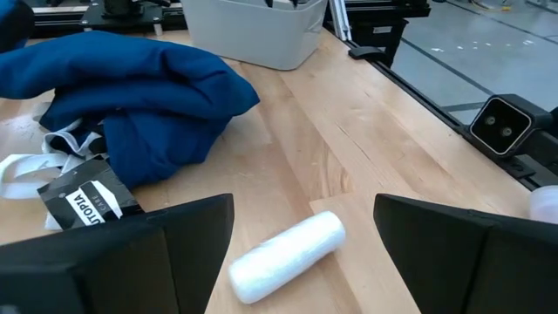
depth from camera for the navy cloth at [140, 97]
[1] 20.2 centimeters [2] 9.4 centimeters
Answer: [1]
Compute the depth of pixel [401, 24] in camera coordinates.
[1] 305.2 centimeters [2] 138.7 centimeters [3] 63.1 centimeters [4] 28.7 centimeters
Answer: [3]
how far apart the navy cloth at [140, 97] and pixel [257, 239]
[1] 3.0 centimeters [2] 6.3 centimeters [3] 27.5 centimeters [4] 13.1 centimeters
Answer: [4]
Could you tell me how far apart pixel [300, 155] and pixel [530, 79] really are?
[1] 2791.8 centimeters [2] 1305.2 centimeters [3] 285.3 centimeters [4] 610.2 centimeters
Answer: [3]
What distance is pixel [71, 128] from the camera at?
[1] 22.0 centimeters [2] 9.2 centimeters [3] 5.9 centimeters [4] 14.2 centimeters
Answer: [1]
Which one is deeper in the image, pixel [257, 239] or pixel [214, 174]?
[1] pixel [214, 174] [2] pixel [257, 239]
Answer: [1]
